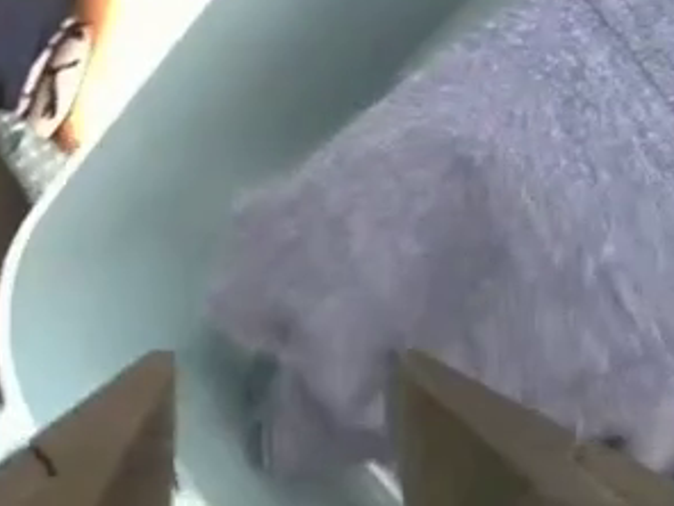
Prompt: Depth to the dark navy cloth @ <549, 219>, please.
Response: 17.8 centimeters

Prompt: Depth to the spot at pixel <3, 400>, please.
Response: 27.2 centimeters

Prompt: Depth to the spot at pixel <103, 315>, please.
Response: 23.7 centimeters

